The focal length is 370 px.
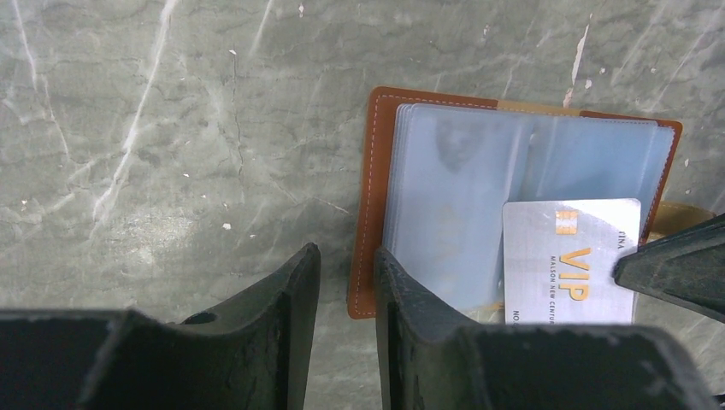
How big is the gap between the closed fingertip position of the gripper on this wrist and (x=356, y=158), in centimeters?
3.9

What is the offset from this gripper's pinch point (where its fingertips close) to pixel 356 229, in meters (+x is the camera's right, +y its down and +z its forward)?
(0.004, -0.007, 0.017)

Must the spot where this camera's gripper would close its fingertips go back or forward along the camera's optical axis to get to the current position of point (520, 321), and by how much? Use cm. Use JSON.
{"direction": "forward", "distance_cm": 3.3}

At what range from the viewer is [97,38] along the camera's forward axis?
12.5 centimetres

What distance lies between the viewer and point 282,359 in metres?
0.08

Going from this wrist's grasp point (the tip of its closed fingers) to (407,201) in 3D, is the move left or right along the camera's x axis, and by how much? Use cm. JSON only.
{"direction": "right", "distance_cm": 2.5}

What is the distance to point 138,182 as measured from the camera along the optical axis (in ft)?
0.46

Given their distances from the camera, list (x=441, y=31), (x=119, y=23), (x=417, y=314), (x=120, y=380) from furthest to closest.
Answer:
(x=441, y=31), (x=119, y=23), (x=417, y=314), (x=120, y=380)

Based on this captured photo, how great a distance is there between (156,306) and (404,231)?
4.37 inches

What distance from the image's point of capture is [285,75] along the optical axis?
14.2 centimetres

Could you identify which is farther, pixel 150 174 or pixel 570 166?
pixel 570 166

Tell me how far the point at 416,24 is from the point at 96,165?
0.14 metres

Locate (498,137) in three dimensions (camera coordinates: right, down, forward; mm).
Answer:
(58, -30, 155)

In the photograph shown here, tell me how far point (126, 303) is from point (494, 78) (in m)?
0.18

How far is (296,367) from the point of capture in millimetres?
97

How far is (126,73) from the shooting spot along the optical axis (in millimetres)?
130

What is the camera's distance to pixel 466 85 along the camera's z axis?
0.16 meters

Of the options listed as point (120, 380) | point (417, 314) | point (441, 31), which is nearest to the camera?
point (120, 380)

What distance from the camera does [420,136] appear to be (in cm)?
14.6

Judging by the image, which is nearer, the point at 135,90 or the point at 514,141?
the point at 135,90

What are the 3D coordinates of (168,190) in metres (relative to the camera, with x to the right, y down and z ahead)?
(-0.076, -0.007, 0.145)

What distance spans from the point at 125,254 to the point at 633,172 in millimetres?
228

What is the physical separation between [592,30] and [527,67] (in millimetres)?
34

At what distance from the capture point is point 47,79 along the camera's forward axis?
126 mm

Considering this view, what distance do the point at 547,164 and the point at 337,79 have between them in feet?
0.33

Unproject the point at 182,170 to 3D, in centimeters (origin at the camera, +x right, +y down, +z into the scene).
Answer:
(-7.0, -1.4, 14.4)

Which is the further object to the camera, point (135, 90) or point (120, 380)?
point (135, 90)
